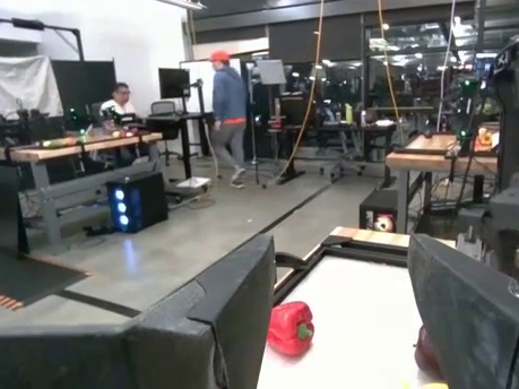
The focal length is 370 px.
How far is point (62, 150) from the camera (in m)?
2.66
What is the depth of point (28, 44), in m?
3.70
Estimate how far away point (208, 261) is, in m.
2.63
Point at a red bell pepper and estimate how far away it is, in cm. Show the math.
Location: (290, 334)
Edge pixels: (290, 302), (290, 355)
Apparent size = 355 - 302 = 53 px
True size: about 7.2 cm
Depth = focal length * true size / apparent size = 370 * 7.2 / 53 = 50.3 cm
